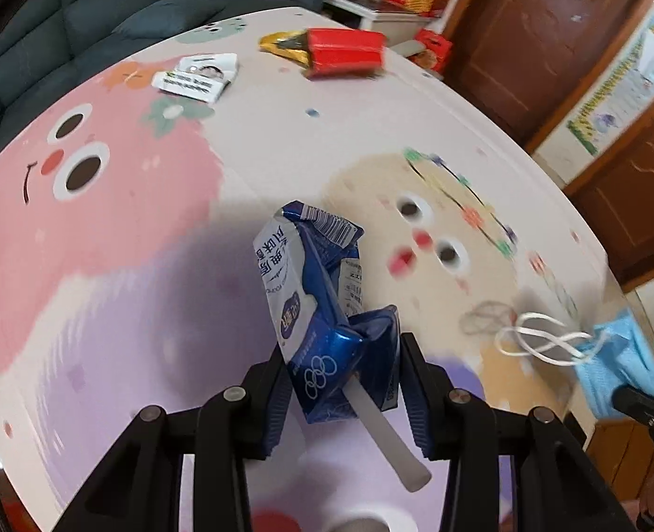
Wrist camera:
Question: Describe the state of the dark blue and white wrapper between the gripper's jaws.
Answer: Crumpled

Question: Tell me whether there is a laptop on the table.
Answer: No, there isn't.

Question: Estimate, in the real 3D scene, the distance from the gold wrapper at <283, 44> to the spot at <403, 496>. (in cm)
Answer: 42.2 cm

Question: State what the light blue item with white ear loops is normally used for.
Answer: It is worn over the nose and mouth to help block germs and dust.

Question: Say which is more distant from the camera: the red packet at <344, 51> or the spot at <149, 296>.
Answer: The red packet at <344, 51>

